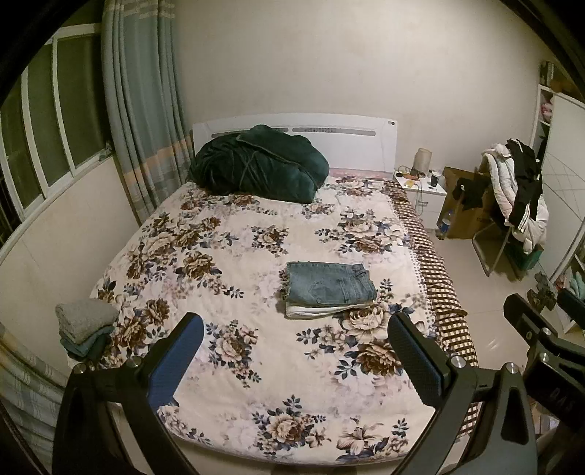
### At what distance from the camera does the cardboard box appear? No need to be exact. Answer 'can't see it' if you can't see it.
1.68 meters

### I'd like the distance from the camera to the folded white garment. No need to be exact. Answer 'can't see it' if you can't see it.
0.78 meters

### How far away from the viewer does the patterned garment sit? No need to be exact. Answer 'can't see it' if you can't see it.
can't see it

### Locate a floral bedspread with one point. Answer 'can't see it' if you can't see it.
<227, 256>

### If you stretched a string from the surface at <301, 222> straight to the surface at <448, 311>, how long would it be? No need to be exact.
0.88 meters

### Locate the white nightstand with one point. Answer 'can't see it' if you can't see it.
<426, 197>

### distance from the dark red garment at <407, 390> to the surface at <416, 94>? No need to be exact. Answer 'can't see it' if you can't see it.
can't see it

